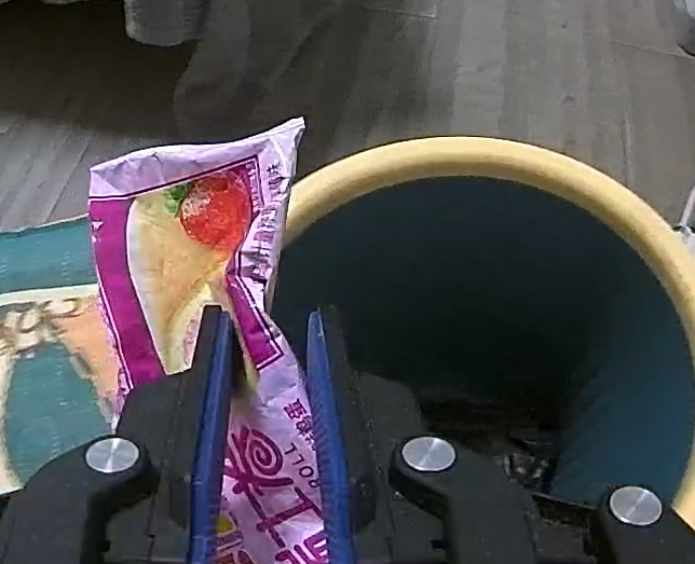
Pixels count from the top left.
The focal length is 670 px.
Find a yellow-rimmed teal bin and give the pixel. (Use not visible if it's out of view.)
(636, 243)

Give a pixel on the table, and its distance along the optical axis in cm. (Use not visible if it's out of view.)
not visible

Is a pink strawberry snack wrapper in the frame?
Yes.

